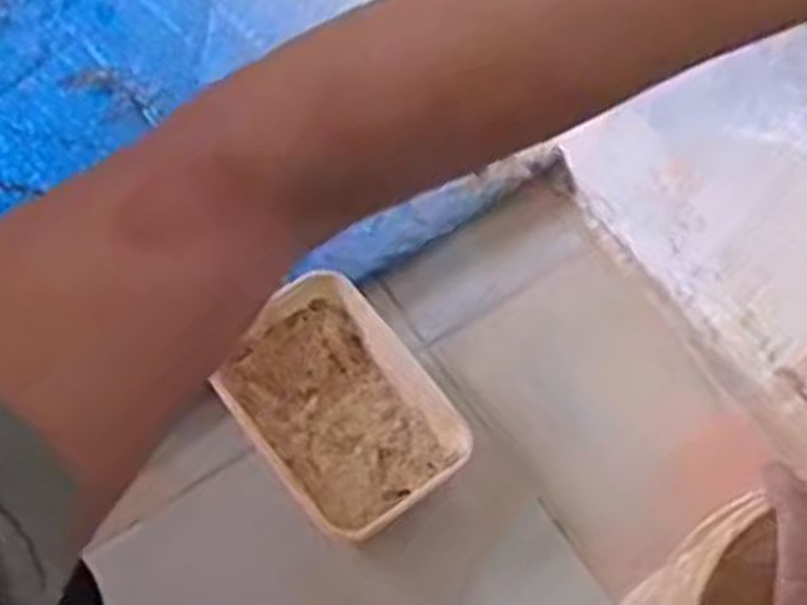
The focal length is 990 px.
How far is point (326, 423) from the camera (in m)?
0.658
